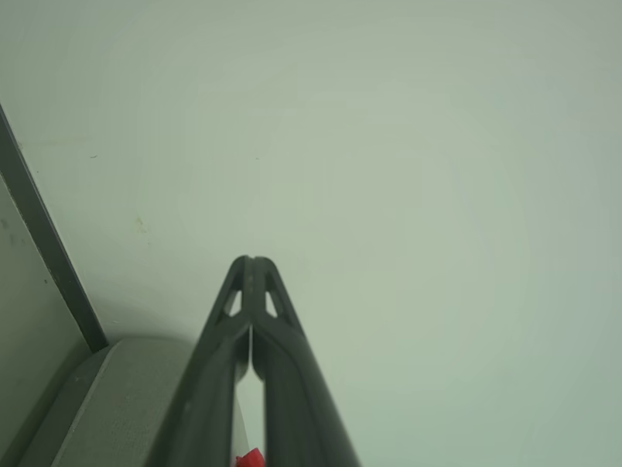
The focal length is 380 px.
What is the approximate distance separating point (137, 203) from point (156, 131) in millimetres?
127

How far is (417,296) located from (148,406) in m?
0.506

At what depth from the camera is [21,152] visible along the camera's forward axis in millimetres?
522

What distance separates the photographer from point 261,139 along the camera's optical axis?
541 mm

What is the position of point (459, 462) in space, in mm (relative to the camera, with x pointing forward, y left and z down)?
(932, -367, 563)

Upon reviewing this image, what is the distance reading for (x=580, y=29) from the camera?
19.02 inches

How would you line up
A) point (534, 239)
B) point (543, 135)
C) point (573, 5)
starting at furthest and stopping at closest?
point (534, 239) → point (543, 135) → point (573, 5)

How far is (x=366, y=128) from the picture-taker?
0.541 m

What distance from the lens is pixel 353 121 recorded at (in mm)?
537

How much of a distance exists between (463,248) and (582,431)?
1.877ft

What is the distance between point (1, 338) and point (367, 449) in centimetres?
83.3

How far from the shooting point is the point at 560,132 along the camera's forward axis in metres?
0.544

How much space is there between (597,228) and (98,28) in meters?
0.760

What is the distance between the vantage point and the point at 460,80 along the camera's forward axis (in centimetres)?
51.1

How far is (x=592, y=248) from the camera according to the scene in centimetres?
62.8

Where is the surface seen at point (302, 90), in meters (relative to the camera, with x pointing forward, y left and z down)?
(0.513, 0.011, -0.190)

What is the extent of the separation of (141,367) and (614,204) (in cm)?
81.7

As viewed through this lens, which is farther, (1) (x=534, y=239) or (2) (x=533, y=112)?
(1) (x=534, y=239)

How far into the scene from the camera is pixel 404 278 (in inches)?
26.15

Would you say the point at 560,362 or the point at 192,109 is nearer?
the point at 192,109

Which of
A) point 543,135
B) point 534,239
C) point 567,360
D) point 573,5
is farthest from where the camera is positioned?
point 567,360

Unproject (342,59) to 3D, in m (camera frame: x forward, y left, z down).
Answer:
(0.497, -0.040, -0.222)

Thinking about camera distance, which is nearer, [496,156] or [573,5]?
[573,5]
